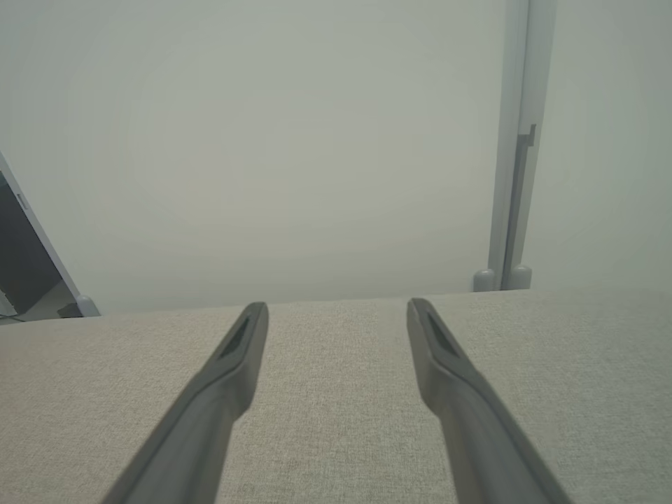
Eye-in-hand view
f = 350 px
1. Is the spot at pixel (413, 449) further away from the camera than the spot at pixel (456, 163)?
No
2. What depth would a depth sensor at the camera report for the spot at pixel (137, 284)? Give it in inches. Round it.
30 inches
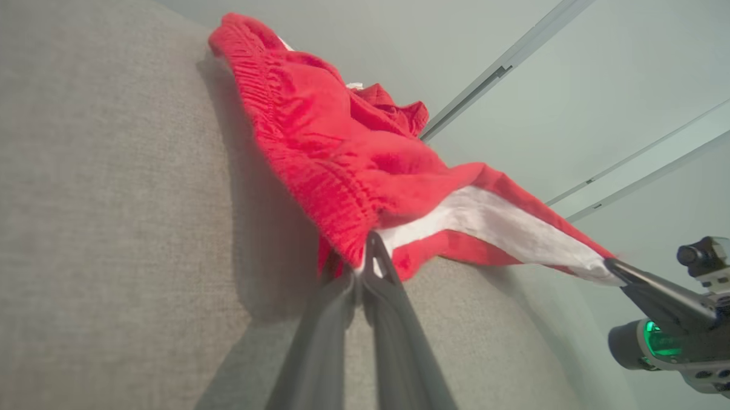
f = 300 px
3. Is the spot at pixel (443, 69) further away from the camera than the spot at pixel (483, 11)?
Yes
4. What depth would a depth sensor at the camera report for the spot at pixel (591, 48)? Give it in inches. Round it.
26 inches
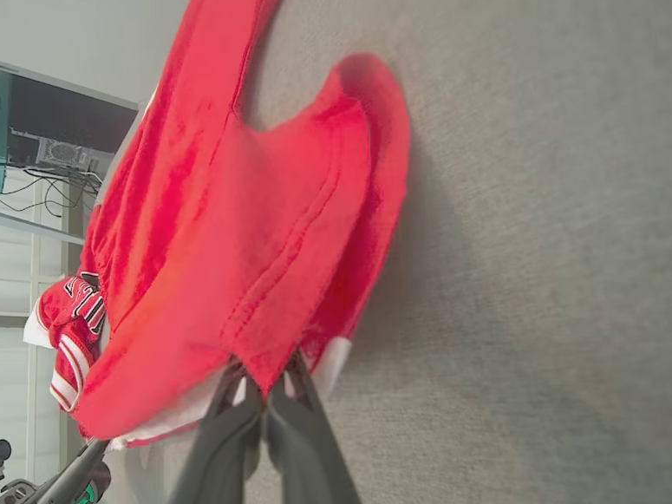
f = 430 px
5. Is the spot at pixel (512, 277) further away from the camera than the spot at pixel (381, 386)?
No
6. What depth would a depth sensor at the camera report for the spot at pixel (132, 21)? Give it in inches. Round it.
25 inches
